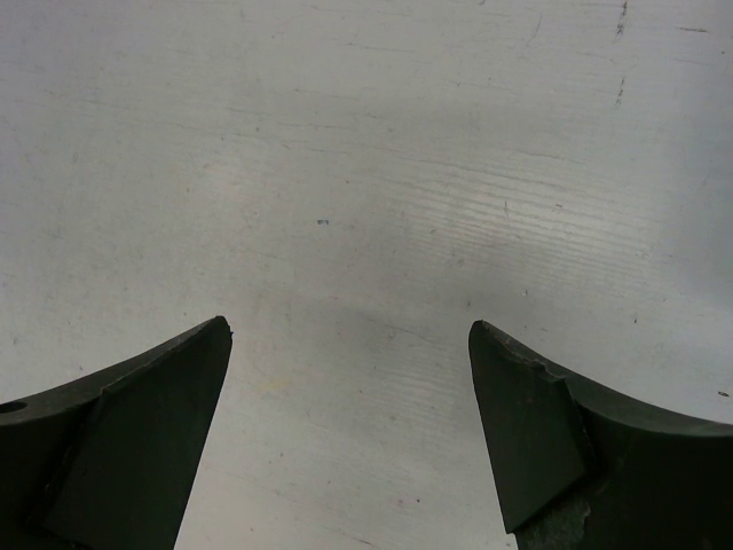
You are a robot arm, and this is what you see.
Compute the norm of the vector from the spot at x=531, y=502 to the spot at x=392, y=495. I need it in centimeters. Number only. 19
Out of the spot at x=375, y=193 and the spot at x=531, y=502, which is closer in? spot at x=531, y=502
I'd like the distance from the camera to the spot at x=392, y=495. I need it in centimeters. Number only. 26
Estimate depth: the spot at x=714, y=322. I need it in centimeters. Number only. 21
